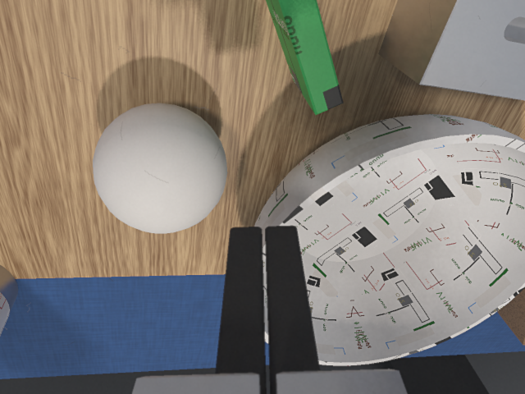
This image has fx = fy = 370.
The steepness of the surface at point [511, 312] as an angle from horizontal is 90°.
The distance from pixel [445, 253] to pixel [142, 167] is 0.20 metres.
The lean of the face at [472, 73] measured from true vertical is 90°.
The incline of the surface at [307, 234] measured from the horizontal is 0°.
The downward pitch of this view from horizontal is 51°.
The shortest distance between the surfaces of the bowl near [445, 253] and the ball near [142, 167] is 0.02 metres.
